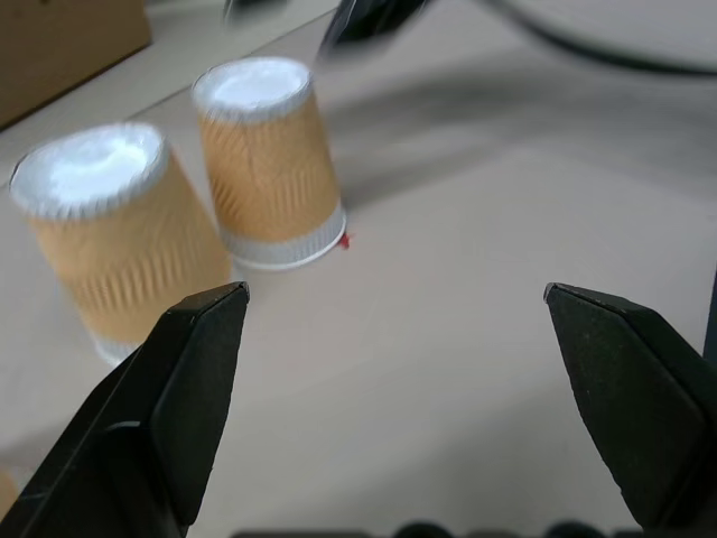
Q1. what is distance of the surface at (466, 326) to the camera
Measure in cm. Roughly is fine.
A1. approximately 20 cm

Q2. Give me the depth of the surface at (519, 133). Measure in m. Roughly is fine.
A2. approximately 0.30 m

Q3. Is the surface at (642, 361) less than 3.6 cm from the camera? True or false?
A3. false

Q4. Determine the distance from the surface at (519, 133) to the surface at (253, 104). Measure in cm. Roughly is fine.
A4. approximately 20 cm

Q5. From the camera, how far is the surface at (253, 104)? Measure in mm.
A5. approximately 180 mm

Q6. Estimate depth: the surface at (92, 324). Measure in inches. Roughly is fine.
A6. approximately 7 in

